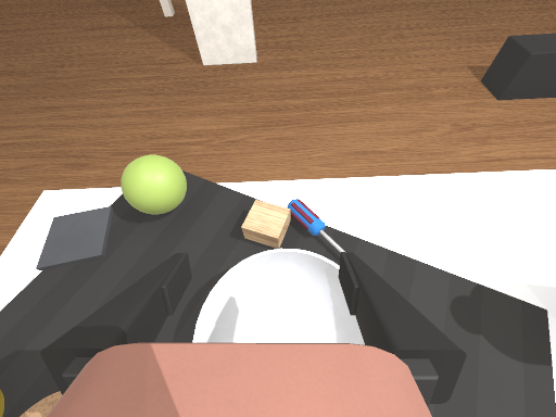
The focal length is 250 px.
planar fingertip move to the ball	0.121 m left, 0.003 m up
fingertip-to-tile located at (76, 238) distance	0.265 m
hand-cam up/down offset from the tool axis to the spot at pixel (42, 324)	0.114 m down
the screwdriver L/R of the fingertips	right
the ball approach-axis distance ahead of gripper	0.133 m
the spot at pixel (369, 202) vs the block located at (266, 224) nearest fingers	the block located at (266, 224)
